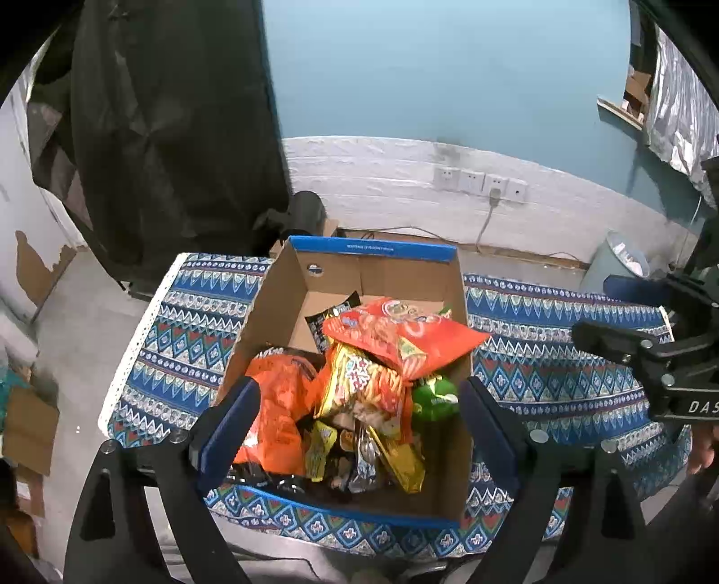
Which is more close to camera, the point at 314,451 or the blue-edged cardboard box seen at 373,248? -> the point at 314,451
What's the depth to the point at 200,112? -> 39.9 centimeters
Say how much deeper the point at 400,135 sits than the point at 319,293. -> 28.1 centimeters
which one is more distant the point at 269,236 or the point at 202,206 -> the point at 269,236
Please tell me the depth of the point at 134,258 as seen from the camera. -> 53.8 centimeters
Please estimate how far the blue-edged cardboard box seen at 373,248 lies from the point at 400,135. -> 58.3 centimeters
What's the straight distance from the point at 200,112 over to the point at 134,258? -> 40.3 centimeters
